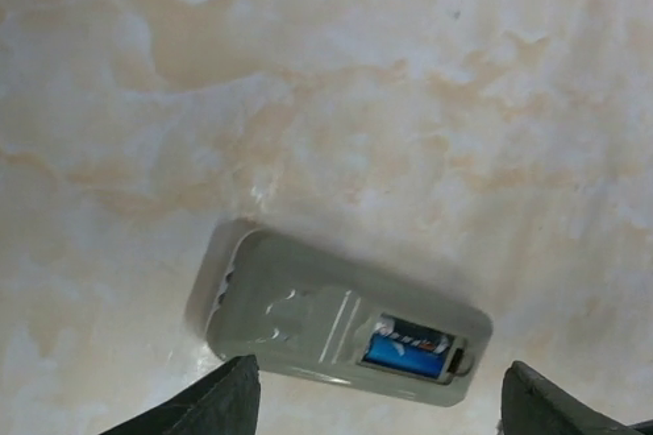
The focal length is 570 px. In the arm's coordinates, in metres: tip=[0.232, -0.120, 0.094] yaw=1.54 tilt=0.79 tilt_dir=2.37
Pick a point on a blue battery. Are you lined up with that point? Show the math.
Blue battery: pixel (410, 347)
Spot straight below the gripper: (273, 310)
Error right in the picture ≈ 0.061 m
Error up in the picture ≈ -0.027 m
Picture right, in the arm's axes = (cos(yaw), sin(yaw)) = (cos(1.54), sin(1.54)) = (0.031, 1.000)
Picture up, in the arm's axes = (-sin(yaw), cos(yaw)) = (-1.000, 0.031)
Move = error right × picture right + error up × picture up = 0.061 × (0.031, 1.000) + (-0.027) × (-1.000, 0.031) = (0.029, 0.060) m
Goal = tip + move = (0.232, -0.120) + (0.029, 0.060) = (0.261, -0.060) m
Length of the move = √(0.029² + 0.060²) = 0.067 m
Lined up (within 0.02 m)? 0.067 ≥ 0.02, so no
